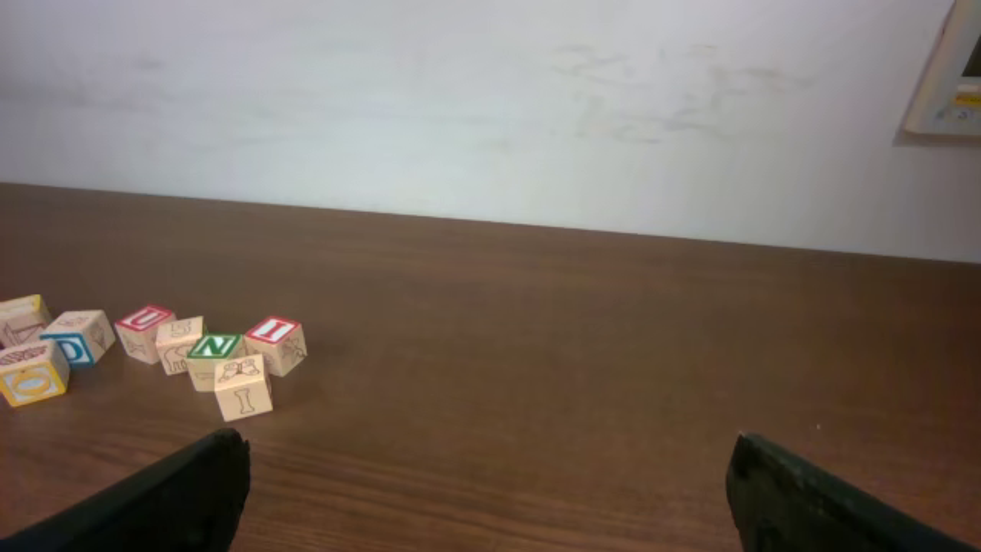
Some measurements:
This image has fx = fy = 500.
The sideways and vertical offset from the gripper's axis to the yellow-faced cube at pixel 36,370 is 30.7 centimetres left and 12.7 centimetres down.
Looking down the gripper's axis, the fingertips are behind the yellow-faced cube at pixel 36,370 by 20.3 centimetres.
